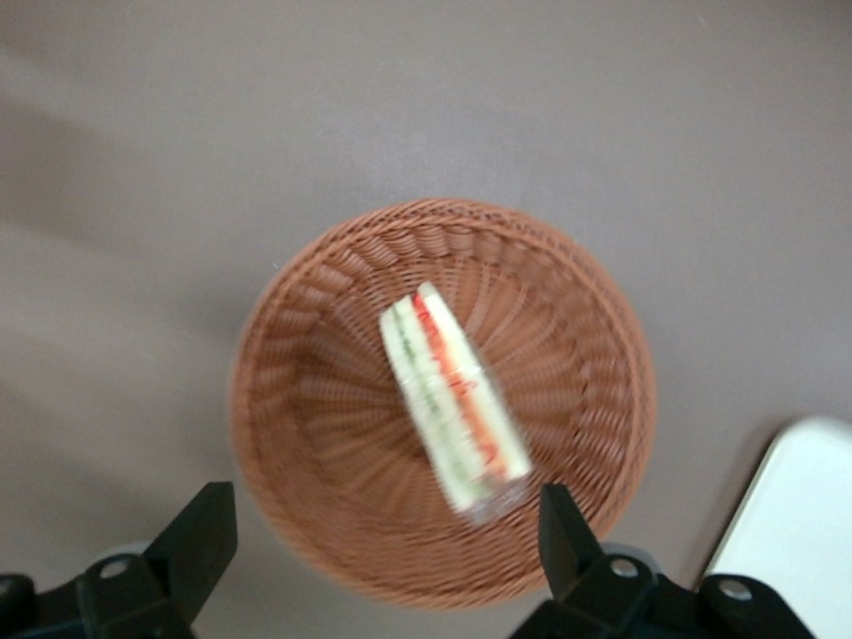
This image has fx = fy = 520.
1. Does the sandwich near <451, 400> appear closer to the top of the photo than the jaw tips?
Yes.
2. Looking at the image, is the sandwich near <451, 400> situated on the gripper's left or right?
right
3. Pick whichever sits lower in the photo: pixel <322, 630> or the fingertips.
Pixel <322, 630> is lower in the photo.
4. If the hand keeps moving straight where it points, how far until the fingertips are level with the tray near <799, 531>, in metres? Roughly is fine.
Around 0.23 metres to go.
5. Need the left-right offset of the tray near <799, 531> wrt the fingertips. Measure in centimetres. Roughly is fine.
About 32 centimetres to the right, I think.
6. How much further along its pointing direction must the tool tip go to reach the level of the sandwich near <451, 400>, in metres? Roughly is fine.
The sandwich near <451, 400> is 0.14 metres ahead.
